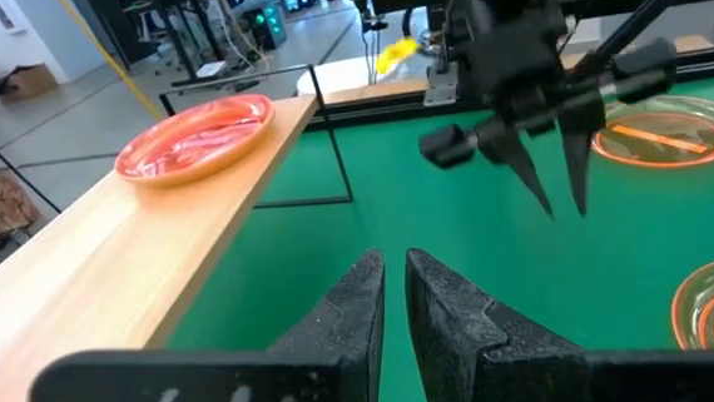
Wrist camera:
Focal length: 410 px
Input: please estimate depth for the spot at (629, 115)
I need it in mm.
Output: 532
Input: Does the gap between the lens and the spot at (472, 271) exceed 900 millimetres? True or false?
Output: false
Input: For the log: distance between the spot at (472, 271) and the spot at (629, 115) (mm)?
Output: 337
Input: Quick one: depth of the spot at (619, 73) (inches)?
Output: 11.0
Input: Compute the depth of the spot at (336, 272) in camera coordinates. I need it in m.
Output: 0.439
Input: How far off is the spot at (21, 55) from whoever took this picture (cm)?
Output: 487.2
